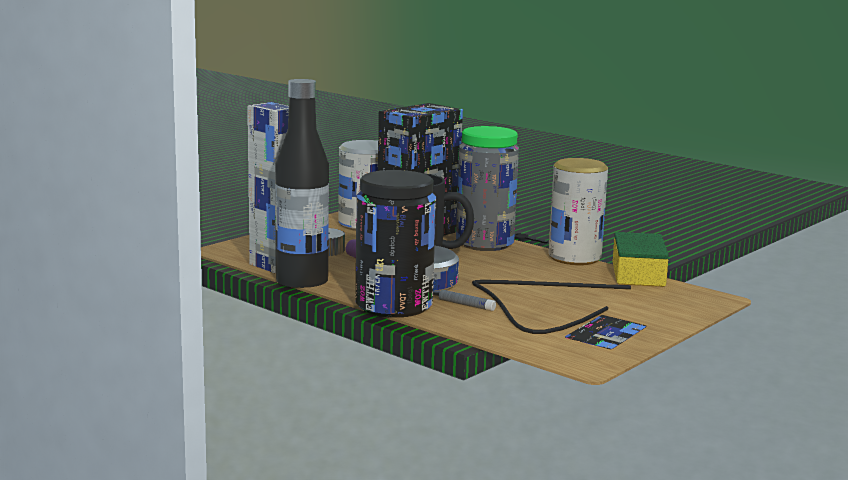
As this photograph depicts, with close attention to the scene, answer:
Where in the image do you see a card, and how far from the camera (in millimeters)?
(606, 332), 1248 millimeters

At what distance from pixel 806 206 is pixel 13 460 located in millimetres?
1205

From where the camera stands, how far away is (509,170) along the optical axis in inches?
58.76

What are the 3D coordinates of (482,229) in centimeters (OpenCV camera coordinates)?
(7.3, -1.3, 150.5)

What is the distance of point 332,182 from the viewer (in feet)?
6.09

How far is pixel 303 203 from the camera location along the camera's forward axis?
1.33m

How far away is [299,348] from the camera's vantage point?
3711 mm

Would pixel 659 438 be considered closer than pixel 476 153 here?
No

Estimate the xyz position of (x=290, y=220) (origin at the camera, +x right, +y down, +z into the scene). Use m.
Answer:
(-0.149, -0.022, 1.340)

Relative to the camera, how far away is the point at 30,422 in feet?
3.49

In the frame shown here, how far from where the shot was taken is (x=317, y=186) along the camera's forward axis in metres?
1.33

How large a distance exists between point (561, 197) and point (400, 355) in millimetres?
332

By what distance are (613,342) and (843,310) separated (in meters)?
3.24

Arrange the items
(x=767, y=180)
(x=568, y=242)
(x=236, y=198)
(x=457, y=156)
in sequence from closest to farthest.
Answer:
(x=568, y=242) < (x=457, y=156) < (x=236, y=198) < (x=767, y=180)

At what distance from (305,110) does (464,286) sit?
272mm

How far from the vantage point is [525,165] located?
2.01 m

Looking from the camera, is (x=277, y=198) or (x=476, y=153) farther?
(x=476, y=153)

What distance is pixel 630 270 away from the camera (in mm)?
1396
